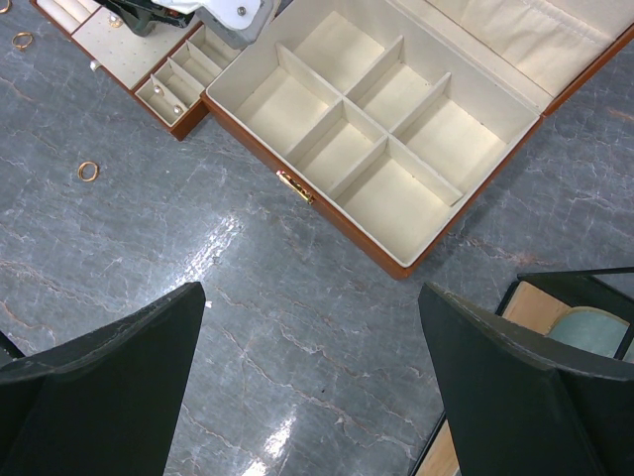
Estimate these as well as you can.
- Quick check: how far is the surface at <49, 199> from the surface at <357, 70>? Don't use digits.
- thirty-three centimetres
- Quick check: how far is the surface at <34, 410> from the surface at <336, 54>? Don't use digits.
- thirty-nine centimetres
- Quick check: how far is the surface at <613, 112> from the surface at <511, 77>? Don't use digits.
- thirteen centimetres
- So how far away from us is the surface at <613, 112> in this picture? Don't use digits.
- thirty-six centimetres
- Range to the surface at <169, 315>? Don't use digits.
- twelve centimetres
- Give the range difference of the surface at <357, 70> relative to the surface at <34, 410>. Don't use digits.
- thirty-two centimetres
